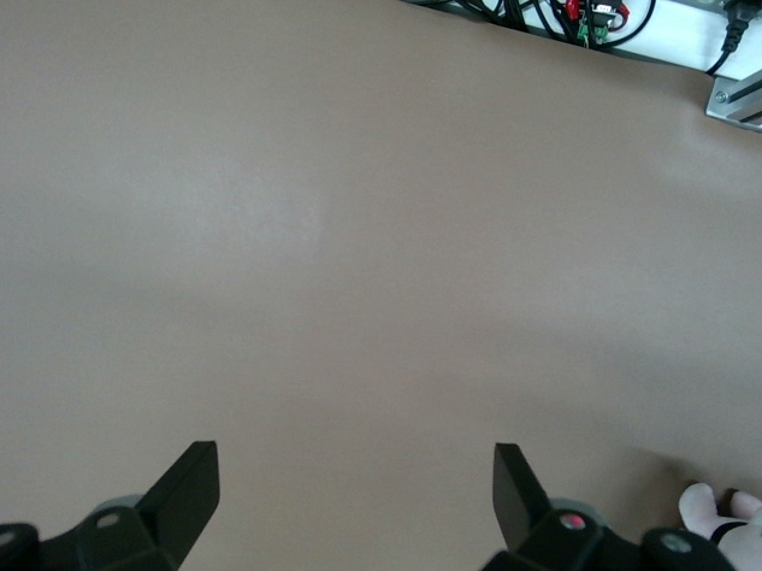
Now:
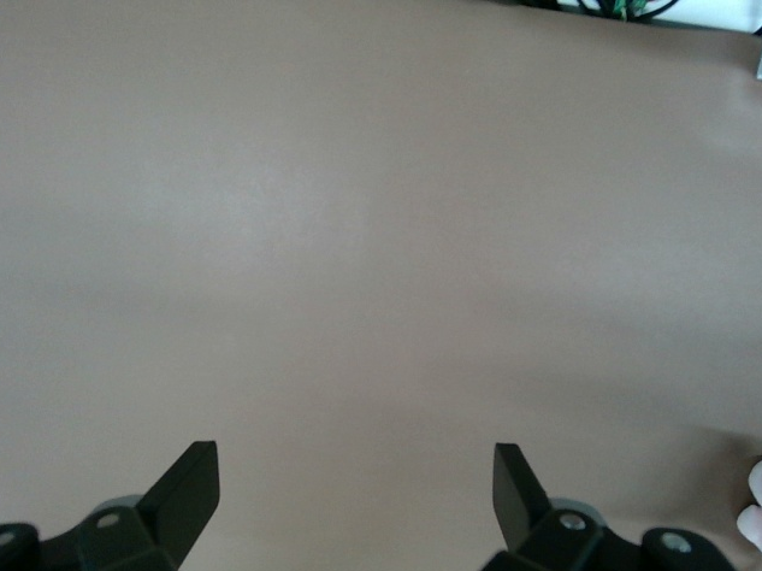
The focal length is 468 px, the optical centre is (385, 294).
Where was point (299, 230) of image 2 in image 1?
[255, 225]
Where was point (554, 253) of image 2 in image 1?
[506, 267]
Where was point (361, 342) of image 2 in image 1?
[310, 342]
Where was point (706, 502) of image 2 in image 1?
[638, 523]
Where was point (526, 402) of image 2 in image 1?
[470, 413]
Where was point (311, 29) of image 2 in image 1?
[282, 27]
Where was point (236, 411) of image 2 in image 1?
[178, 403]
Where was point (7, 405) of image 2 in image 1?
out of view
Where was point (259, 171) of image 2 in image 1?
[220, 163]
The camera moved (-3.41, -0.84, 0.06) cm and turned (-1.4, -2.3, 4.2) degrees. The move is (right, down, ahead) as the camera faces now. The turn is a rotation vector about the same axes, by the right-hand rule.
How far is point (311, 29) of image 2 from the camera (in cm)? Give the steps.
Match in image 1: (282, 27)
Lens distortion: small
Without the rotation = (282, 27) rotated by (1.4, 2.3, -4.2) degrees = (280, 22)
Disparity in x = 280 − 311 = -31 px
Pixels from centre = 280 − 385 = -105 px
Depth = (focal length × move right − pixels from centre × move ahead) / disparity = (468 × (-3.41) − (-105) × 0.06) / (-31) = (-1595.88 − (-6.3)) / (-31) = -1589.58 / (-31) = 51.3 cm
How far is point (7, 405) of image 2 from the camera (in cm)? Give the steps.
Match in image 1: out of view, so can't triangulate
Depth ≈ 57.9 cm
